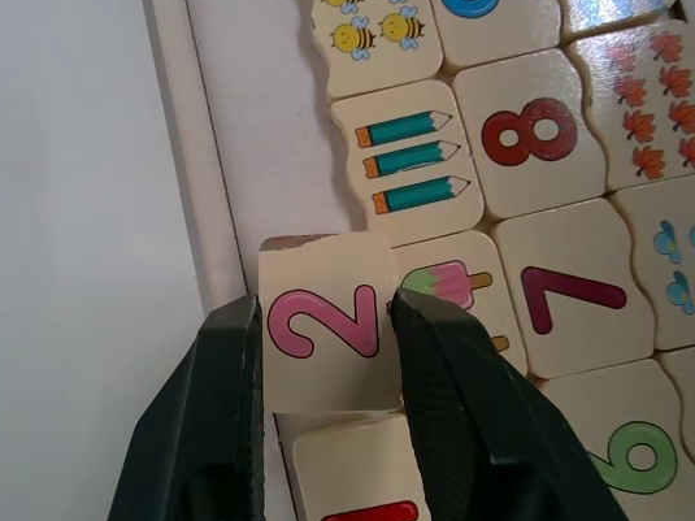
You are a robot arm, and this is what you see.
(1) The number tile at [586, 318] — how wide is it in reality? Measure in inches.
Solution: The number tile at [586, 318]: about 1.1 inches.
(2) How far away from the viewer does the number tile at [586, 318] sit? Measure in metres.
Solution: Roughly 0.112 metres.
